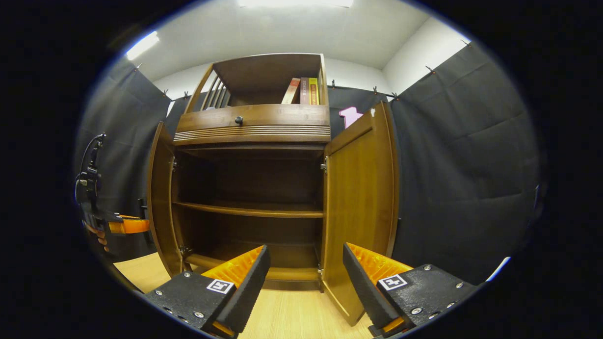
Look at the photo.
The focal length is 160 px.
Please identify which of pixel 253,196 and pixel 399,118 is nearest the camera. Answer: Pixel 253,196 is closer.
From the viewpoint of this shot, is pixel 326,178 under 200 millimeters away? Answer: no
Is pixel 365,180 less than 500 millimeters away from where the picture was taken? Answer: yes
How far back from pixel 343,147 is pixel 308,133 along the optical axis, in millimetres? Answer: I'd say 118 millimeters.
